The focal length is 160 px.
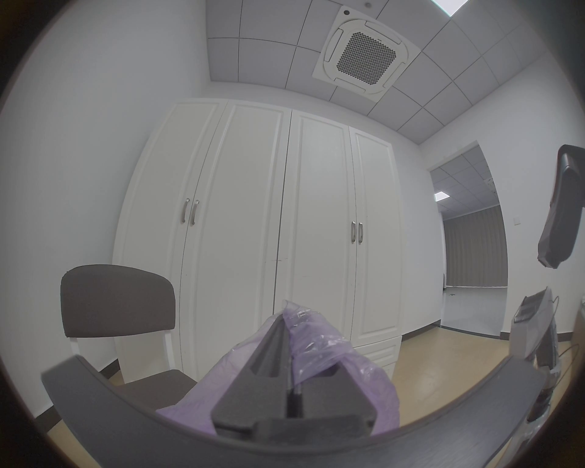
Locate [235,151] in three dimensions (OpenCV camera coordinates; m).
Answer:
(-0.277, -0.411, 0.698)

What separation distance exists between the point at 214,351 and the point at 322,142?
1.184m

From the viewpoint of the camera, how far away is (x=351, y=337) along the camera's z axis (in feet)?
2.244

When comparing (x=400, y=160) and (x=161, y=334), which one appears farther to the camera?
(x=400, y=160)

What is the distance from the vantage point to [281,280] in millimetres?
653

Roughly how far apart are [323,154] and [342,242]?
0.497 meters

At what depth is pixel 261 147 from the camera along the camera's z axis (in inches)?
28.83

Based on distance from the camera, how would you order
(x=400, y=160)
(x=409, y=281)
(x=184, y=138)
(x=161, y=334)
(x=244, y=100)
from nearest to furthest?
(x=161, y=334)
(x=184, y=138)
(x=244, y=100)
(x=409, y=281)
(x=400, y=160)

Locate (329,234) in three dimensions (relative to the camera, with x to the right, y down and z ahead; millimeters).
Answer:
(178, -1, 740)

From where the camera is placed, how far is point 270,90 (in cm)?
147.7

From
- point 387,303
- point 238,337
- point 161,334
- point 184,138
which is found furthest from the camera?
point 387,303

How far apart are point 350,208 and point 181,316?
941 mm

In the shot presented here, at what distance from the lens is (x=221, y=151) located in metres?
0.682

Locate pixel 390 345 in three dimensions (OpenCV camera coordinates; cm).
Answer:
(57.9, 65.4, 71.6)

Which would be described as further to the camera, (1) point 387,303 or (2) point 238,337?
(1) point 387,303

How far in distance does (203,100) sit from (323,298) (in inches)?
51.67

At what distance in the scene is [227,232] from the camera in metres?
0.632

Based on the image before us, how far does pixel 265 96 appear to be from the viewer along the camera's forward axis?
1.445 meters

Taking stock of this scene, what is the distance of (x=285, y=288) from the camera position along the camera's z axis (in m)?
0.653

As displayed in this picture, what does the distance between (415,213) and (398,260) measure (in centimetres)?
136.3

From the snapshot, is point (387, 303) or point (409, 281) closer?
point (387, 303)

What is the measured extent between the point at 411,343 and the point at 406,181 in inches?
78.82

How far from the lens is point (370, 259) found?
2.547 feet
